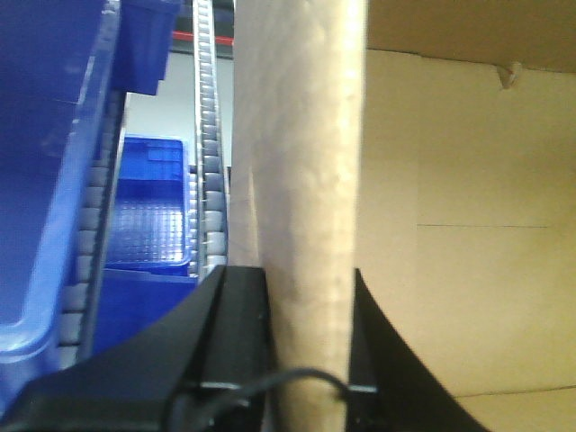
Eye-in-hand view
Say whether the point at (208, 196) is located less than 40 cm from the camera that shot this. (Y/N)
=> N.
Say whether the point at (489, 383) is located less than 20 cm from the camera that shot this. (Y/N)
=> N.
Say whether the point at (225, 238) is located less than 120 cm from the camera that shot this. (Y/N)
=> Y.
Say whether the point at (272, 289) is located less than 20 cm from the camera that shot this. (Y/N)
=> Y.
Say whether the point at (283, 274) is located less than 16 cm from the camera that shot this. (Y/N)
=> Y.
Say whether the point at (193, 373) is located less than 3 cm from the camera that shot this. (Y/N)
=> N.
